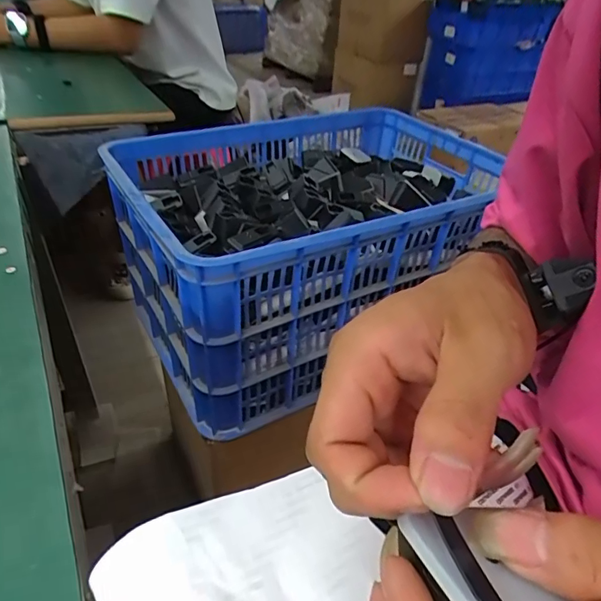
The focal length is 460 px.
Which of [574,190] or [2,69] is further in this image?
[2,69]

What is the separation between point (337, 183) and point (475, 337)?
24.18 inches

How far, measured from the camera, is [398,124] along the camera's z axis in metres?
0.937

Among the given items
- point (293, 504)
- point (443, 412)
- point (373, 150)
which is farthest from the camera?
point (373, 150)

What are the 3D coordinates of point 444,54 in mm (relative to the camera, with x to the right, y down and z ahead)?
(785, -1339, 2527)

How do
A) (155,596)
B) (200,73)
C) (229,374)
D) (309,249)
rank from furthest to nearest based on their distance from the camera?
(200,73) → (229,374) → (309,249) → (155,596)

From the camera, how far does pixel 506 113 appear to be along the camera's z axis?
249.7 centimetres

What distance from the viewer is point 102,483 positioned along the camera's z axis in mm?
1003

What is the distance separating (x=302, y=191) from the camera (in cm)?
69.8

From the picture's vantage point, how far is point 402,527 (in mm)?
148

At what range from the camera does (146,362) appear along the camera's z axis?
1.368 metres

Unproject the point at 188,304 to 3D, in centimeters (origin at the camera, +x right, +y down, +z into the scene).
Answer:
(-12.7, 0.4, 52.5)

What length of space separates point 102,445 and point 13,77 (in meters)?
0.834

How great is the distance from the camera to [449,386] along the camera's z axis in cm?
15.6

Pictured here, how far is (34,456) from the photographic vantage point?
0.254m

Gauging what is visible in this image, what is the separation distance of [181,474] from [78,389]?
0.303 meters

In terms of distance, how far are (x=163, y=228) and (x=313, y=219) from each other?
25.2cm

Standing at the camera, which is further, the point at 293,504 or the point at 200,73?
the point at 200,73

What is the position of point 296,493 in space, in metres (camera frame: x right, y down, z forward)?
(-0.002, 0.111, 0.268)

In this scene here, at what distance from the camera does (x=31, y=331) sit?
13.03 inches

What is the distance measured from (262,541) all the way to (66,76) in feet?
3.360

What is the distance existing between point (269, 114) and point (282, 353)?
4.920 ft

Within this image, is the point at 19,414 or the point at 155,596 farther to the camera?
the point at 19,414
